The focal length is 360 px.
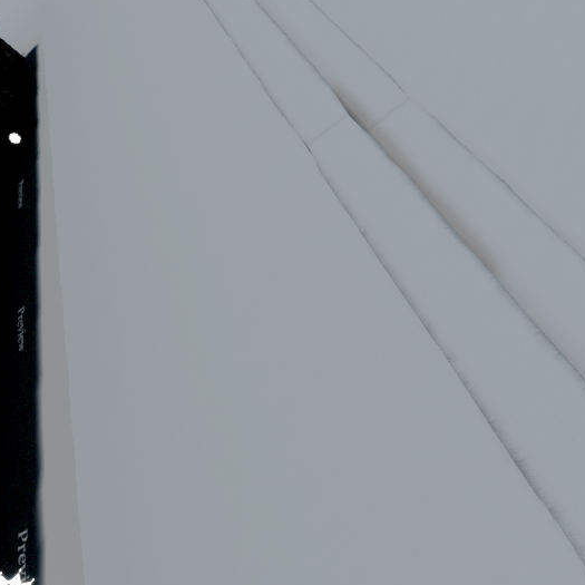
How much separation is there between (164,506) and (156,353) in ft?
3.12

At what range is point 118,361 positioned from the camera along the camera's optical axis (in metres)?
2.59

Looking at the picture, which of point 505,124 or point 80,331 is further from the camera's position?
point 80,331

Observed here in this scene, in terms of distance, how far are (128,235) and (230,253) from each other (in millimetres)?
1166

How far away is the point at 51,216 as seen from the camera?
16.0 ft

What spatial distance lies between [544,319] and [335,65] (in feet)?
7.89

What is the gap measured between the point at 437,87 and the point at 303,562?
291cm

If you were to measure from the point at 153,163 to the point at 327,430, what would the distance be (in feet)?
9.15

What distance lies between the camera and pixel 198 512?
1.91 meters

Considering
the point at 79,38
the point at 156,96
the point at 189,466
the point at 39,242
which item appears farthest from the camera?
the point at 79,38

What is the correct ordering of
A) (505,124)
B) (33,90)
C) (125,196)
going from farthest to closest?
(33,90)
(125,196)
(505,124)

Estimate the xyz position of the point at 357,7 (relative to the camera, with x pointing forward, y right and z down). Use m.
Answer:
(3.11, 0.54, -2.38)

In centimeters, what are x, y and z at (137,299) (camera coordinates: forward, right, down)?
(273, -120, 6)

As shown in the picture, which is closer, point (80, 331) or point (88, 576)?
point (88, 576)

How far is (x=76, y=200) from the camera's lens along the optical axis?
12.1 feet

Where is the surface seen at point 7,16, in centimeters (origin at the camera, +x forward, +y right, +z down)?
(984, -772, -744)

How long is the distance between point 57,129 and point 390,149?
4354 mm

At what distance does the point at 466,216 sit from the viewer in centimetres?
200

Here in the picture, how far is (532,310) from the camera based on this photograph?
170cm

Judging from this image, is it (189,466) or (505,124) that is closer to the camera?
(189,466)

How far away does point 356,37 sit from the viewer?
9.85 ft

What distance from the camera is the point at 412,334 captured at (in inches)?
67.9

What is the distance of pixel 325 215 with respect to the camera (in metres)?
2.19
